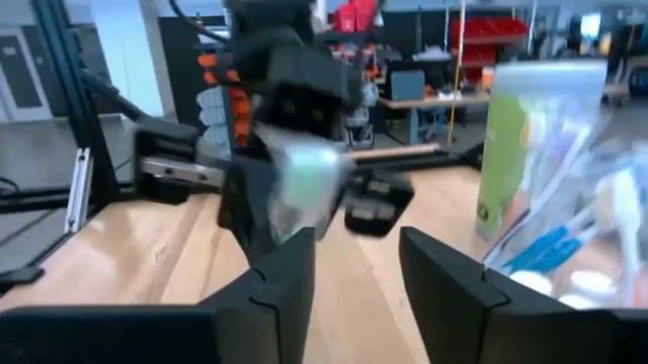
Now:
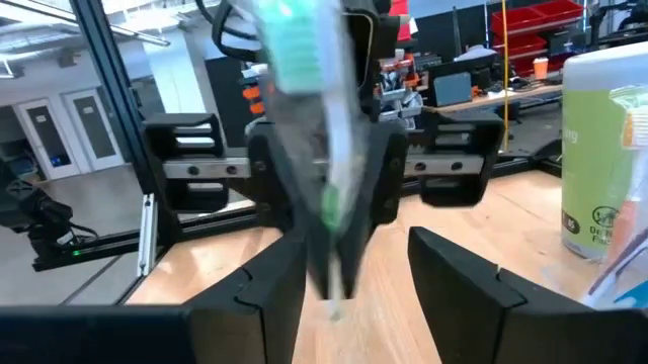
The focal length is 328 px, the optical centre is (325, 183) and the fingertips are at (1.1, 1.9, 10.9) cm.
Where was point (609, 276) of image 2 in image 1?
[496, 248]
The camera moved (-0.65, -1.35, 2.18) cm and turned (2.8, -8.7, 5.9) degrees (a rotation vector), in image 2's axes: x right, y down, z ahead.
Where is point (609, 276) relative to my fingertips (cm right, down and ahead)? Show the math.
Match in image 1: (496, 248)
Lens distortion: small
Corrected for the turn = (496, 248) rotated by (-2.8, 8.7, -5.9) degrees = (575, 250)
Shift in x = 575 − 609 = -34 px
Pixels from centre = 575 − 325 = 250 px
Depth = (focal length × move right − pixels from centre × move ahead) ÷ shift = (328 × (-0.65) − 250 × 2.18) ÷ (-34) = (-213.2 − 545) ÷ (-34) = -758.2 ÷ (-34) = 22.3 cm
Right of the camera ≈ 19.5 cm
Down from the camera ≈ 6.4 cm
Offset = (right, down, depth) − fingertips = (19.5, 6.4, 22.3) − (1.1, 1.9, 10.9) = (18.4, 4.5, 11.4) cm
Would the fingertips close on that exact spot? no
